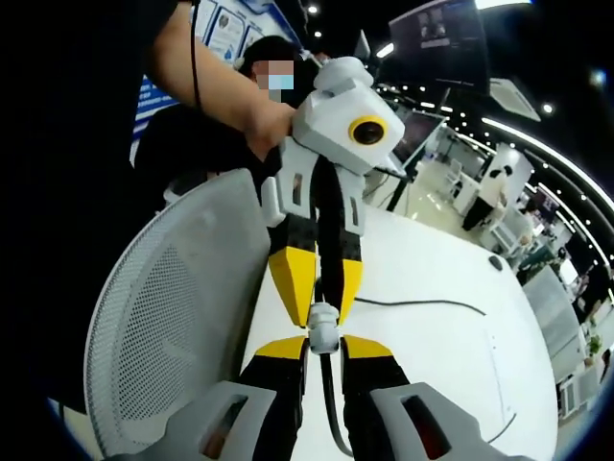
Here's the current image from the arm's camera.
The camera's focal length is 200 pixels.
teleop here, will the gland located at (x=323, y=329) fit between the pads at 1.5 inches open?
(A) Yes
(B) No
A
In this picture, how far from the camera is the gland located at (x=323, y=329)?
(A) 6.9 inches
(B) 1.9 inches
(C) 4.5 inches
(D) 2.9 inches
C
